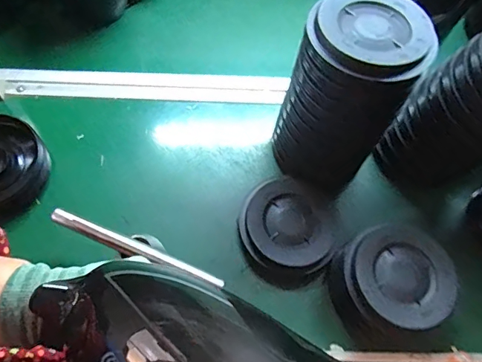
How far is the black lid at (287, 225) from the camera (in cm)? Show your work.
Edges: (237, 223), (338, 224)
Real size ≈ 12.4 cm
Size in the image = √((338 - 237)² + (224 - 223)²) = 101 px
Focal length ≈ 440 px
Distance = focal length × real size / size in the image = 440 × 12.4 / 101 = 54.0 cm
